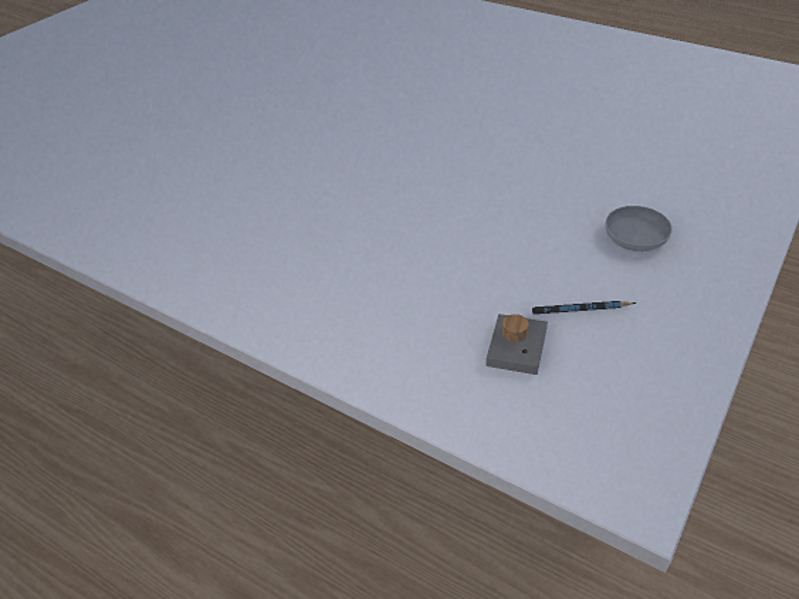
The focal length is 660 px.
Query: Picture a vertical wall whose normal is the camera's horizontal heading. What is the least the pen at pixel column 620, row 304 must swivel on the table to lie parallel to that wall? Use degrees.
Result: 2 degrees.
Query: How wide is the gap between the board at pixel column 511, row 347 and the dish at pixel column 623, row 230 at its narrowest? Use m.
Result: 0.190 m.
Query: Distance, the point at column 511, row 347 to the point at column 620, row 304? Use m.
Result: 0.166 m.
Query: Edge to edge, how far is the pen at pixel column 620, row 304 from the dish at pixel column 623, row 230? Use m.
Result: 0.100 m.
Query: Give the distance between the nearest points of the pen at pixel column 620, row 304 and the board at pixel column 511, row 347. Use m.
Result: 0.020 m.
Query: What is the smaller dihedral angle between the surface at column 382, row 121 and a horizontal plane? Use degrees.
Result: 0 degrees.
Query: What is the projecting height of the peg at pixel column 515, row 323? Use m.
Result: 0.016 m.
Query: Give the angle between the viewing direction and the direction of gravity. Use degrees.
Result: 46 degrees.
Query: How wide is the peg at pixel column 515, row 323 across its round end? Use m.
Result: 0.031 m.
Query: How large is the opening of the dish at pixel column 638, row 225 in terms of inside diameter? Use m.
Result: 0.090 m.
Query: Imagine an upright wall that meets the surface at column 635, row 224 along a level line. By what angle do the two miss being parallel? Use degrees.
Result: 89 degrees.
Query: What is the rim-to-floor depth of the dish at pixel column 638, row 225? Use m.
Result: 0.015 m.
